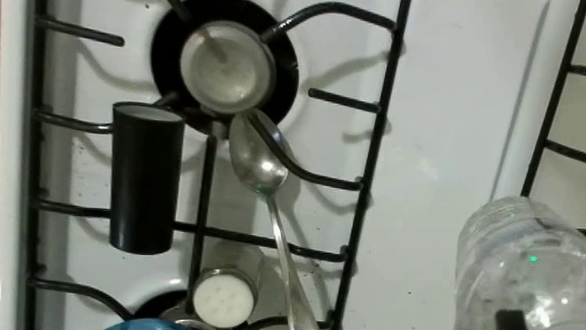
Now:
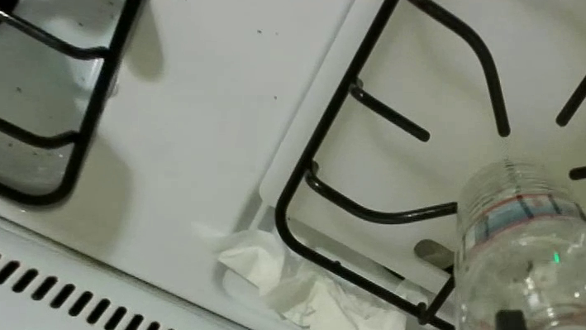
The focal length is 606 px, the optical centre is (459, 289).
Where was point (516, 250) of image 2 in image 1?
moved
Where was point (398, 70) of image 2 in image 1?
hidden
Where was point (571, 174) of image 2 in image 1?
out of view
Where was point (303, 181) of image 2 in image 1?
out of view
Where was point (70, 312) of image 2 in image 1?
out of view
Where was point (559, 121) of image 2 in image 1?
out of view
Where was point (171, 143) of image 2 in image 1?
out of view
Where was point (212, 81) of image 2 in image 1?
out of view
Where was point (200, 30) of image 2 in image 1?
out of view
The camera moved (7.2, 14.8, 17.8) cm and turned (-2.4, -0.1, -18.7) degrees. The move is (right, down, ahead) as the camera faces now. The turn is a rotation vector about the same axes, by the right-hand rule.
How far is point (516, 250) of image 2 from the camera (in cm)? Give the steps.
Same point in image 1: it moved, so can't triangulate
Estimated depth ≈ 20.2 cm
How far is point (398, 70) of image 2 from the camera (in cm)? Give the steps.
Same point in image 1: hidden, so can't triangulate
Estimated depth ≈ 36.7 cm
